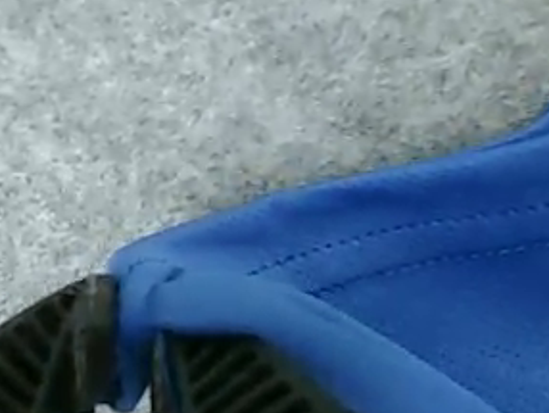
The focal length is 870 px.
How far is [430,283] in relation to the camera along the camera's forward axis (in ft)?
0.48

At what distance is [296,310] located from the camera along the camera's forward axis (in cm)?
12.5

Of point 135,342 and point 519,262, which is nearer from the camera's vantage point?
point 135,342

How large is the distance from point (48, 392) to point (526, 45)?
92 millimetres

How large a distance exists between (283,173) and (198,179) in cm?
1.4

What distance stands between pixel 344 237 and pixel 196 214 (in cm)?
2.6

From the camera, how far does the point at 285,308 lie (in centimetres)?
12.4

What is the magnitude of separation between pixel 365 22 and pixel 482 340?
54 millimetres

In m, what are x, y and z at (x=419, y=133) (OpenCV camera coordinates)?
(0.024, -0.012, 0.149)

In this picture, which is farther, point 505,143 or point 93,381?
point 505,143

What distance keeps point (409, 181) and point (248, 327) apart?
0.119 ft

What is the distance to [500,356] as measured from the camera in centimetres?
14.8

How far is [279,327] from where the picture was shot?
0.12m

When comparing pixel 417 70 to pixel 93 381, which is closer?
pixel 93 381

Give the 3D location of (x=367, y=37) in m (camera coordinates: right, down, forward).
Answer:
(0.015, -0.027, 0.143)

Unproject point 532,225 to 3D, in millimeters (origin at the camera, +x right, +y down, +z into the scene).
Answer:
(39, 3, 143)

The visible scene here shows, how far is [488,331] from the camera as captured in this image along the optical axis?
0.15 metres

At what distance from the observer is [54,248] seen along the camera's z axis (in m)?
0.15

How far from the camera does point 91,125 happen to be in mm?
143

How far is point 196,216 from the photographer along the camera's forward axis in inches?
5.91

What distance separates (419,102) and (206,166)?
36 mm
